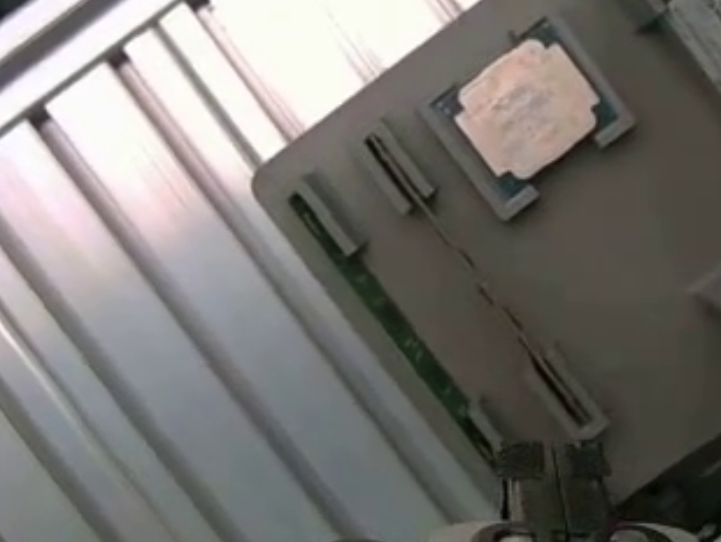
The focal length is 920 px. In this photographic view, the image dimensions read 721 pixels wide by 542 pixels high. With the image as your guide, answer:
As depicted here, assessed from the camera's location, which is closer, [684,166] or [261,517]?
[684,166]

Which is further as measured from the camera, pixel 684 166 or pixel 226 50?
pixel 226 50

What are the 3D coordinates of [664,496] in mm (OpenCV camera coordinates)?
(108, 80, 320)

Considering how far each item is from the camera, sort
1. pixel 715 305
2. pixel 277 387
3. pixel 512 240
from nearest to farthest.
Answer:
pixel 715 305
pixel 512 240
pixel 277 387

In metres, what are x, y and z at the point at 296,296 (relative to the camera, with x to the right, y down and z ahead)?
(-0.024, 0.010, 0.378)

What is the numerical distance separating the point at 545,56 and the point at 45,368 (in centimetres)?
23.6

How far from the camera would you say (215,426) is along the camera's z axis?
15.29 inches

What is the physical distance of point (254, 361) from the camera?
38.3 cm

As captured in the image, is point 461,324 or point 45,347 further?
point 45,347

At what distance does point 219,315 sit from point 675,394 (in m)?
0.185

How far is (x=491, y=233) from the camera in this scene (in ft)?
1.173

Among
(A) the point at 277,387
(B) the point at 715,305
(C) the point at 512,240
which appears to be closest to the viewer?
(B) the point at 715,305

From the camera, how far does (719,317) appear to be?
351 millimetres

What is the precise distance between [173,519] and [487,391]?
139 mm

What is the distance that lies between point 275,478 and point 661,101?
0.217 meters

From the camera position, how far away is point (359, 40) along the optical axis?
0.365 m

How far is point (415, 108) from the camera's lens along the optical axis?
35.6cm

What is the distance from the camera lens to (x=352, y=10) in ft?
1.194

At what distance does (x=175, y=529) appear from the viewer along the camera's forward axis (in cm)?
39.5

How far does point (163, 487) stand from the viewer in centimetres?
39.4

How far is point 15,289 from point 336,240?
140 millimetres

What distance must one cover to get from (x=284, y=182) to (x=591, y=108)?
12.4 cm

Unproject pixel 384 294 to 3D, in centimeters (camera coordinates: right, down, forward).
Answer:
(1.0, 0.9, 36.1)
